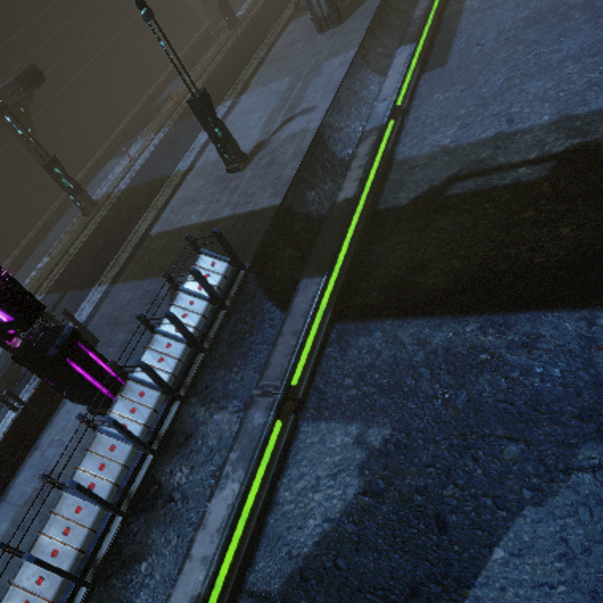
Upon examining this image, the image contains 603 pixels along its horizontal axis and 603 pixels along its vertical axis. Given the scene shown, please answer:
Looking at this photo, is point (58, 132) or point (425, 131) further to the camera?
point (58, 132)

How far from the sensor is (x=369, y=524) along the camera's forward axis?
7.69 metres

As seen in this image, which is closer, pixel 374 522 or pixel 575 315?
pixel 374 522

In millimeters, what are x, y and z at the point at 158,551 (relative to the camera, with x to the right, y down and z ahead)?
(-2513, 4379, 8383)

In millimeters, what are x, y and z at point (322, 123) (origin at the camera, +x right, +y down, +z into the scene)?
(520, -5219, 15688)

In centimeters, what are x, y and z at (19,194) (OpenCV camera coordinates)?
(-1283, -482, 2223)

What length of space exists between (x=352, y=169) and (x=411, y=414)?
23.8 ft

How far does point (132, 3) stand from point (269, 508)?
98.5 ft

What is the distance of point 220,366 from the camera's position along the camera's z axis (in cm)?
1060

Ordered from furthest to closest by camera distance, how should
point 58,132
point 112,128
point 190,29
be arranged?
point 190,29, point 112,128, point 58,132

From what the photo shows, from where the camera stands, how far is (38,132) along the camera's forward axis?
23124 millimetres

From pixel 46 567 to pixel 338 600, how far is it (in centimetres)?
438

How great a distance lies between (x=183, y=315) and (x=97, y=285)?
18.9 ft

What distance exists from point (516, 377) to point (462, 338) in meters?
1.25

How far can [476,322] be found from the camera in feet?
31.2

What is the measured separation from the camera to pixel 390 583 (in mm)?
6990

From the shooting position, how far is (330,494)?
27.3ft

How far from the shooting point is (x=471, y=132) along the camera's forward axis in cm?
1368

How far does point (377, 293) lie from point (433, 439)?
12.3ft

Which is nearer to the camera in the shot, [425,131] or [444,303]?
[444,303]

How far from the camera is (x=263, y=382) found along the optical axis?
970 cm

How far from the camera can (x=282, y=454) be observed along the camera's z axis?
29.8 ft

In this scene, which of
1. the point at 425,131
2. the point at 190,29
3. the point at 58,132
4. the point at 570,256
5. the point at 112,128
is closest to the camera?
the point at 570,256
